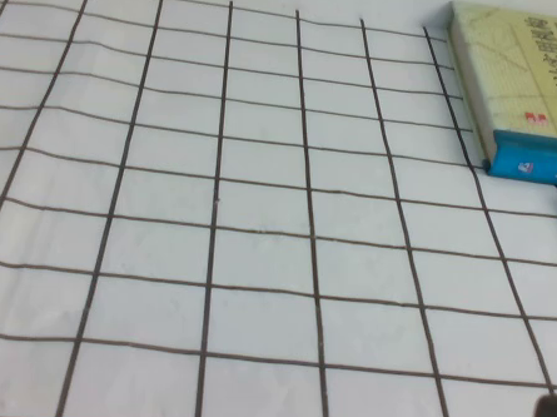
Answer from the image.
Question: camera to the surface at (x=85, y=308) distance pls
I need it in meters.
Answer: 0.313m

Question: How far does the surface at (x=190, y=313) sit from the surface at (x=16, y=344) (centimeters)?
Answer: 7.0cm

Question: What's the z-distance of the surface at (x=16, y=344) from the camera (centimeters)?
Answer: 29.3cm

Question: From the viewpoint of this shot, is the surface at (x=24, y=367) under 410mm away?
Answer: yes

